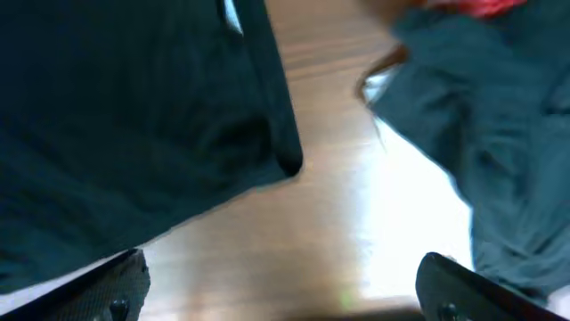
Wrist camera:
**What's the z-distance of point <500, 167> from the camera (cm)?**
About 24 centimetres.

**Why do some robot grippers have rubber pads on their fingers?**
Rubber pads add friction, so the gripper can hold things without them slipping.

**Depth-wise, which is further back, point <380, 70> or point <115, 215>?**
Point <115, 215>.

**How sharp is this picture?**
Quite blurry

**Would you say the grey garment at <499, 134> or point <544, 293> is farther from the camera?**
Point <544, 293>.

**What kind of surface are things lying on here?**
A light brown, wood-like surface

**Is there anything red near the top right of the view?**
Yes, a bit of something red shows near the top right.

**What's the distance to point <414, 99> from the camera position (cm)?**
About 24 centimetres.

